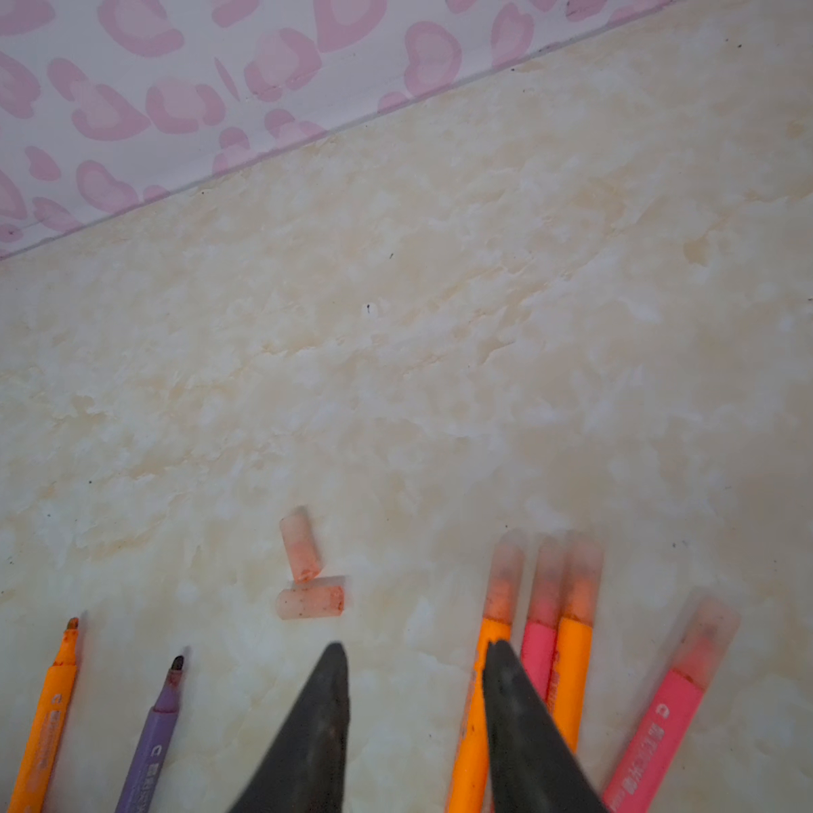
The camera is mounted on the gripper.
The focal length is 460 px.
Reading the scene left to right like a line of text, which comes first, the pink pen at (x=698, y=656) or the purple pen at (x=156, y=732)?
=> the purple pen
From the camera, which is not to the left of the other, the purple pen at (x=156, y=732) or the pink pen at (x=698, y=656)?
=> the pink pen
